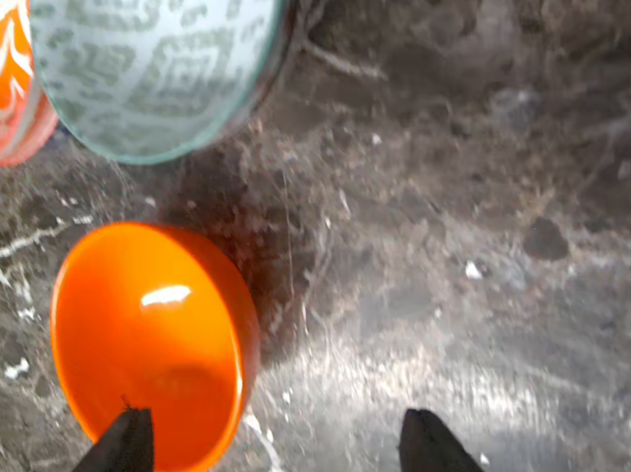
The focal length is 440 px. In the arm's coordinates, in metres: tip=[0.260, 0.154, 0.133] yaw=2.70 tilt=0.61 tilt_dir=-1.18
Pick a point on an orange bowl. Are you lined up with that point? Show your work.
Orange bowl: at (150, 338)
Going straight down, the gripper lands at: (393, 278)
Offset right in the image ≈ -0.129 m
Offset up in the image ≈ -0.043 m
Image right, in the arm's axes = (cos(yaw), sin(yaw)) = (cos(2.70), sin(2.70)) = (-0.904, 0.427)
Image up, in the arm's axes = (-sin(yaw), cos(yaw)) = (-0.427, -0.904)
Move = offset right × image right + offset up × image up = -0.129 × (-0.904, 0.427) + (-0.043) × (-0.427, -0.904) = (0.135, -0.016) m
New position = tip + move = (0.260, 0.154) + (0.135, -0.016) = (0.395, 0.138) m
Length of the move = √(0.135² + (-0.016)²) = 0.136 m
Lined up (within 0.02 m)? 0.136 ≥ 0.02, so no
